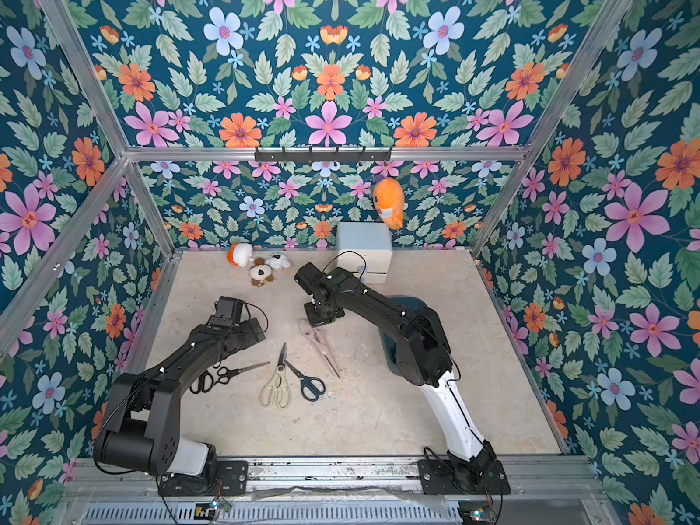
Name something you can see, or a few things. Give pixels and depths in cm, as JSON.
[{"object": "blue handled scissors", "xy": [311, 387], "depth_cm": 89.3}, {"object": "cream kitchen scissors", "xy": [278, 393], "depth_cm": 87.8}, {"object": "black scissors pointing right", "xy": [223, 374], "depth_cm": 91.4}]
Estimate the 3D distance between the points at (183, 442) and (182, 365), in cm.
15.1
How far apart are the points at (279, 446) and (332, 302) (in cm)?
39.9
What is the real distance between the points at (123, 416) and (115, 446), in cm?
3.8
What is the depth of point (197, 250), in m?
1.26
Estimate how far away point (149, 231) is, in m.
1.15
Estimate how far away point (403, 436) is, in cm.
81.6
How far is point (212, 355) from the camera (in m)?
0.62
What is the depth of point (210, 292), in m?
1.11
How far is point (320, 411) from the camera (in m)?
0.86
